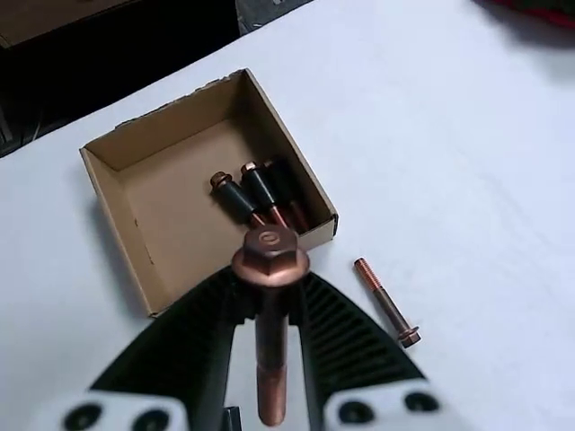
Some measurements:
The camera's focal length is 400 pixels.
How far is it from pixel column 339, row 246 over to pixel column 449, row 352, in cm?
11.4 centimeters
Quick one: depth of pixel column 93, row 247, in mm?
353 millimeters
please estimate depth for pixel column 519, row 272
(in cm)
31.8 centimeters
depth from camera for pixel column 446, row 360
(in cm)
29.9 centimeters
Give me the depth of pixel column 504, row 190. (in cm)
34.3 centimeters
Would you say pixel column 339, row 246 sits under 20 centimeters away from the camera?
no
